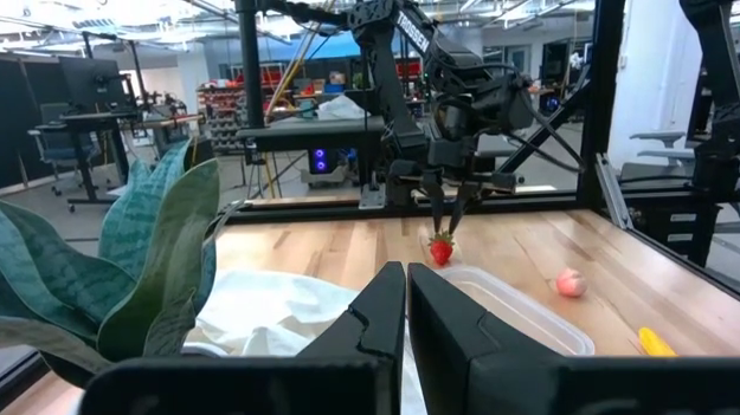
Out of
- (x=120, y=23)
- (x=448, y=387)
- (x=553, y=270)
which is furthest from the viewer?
(x=120, y=23)

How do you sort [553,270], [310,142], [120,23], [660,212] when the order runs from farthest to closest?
1. [120,23]
2. [310,142]
3. [660,212]
4. [553,270]

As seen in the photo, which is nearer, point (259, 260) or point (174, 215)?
point (174, 215)

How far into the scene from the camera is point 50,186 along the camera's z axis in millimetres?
3985

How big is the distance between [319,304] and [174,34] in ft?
16.437

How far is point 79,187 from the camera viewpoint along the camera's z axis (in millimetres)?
3835

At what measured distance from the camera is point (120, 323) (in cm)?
19.9

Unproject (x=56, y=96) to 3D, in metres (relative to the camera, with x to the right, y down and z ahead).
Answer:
(-3.072, -1.088, 3.725)

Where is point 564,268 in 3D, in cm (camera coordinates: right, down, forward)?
(26.7, 8.5, 52.3)

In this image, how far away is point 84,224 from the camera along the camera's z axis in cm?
311.2

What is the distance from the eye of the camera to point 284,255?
0.613 metres

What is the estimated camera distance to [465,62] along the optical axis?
520 millimetres

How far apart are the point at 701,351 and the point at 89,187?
434.2cm

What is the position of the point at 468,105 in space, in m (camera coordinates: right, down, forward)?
(0.128, -0.133, 0.502)

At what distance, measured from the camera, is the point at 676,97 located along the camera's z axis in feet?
10.671

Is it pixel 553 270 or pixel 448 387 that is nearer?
pixel 448 387

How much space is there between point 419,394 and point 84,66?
14.321 ft

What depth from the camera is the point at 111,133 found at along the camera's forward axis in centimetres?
353.1

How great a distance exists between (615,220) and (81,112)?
433.3cm

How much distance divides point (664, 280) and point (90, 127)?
4.229 metres

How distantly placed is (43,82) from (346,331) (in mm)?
4934

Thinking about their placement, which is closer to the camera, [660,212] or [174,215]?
[174,215]

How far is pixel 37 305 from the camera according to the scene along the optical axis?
0.208 metres
